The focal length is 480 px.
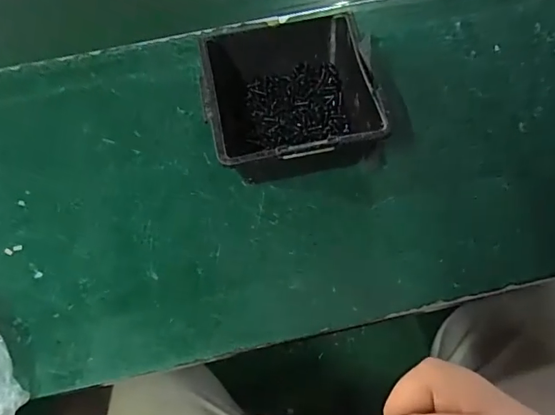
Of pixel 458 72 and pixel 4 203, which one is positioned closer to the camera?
pixel 4 203

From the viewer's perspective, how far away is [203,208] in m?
0.363

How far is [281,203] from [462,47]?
22.1 cm

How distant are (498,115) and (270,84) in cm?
19.0

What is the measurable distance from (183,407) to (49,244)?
22.4cm

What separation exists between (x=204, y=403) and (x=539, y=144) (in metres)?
0.397

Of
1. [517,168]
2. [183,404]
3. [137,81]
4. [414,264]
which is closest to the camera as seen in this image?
[414,264]

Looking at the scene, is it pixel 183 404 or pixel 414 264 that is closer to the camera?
pixel 414 264

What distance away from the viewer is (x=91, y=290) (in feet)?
1.124

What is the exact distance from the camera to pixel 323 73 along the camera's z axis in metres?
0.393

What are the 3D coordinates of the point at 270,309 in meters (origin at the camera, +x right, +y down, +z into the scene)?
(-0.004, 0.070, 0.328)

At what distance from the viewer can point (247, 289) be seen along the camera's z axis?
33.6cm

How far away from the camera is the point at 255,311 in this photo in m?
0.329

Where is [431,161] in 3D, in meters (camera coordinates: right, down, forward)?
(0.122, -0.037, 0.376)

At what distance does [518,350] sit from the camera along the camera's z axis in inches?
19.55

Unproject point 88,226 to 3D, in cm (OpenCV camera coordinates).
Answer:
(-14.3, 1.5, 36.2)

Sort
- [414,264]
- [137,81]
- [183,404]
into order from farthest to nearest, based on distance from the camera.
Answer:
[183,404], [137,81], [414,264]

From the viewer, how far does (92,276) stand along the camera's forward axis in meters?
0.347

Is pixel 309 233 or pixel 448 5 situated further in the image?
pixel 448 5

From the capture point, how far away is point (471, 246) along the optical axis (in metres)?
0.354

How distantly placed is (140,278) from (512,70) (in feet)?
1.152

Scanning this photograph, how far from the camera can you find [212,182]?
1.219ft

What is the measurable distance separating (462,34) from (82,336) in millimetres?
397
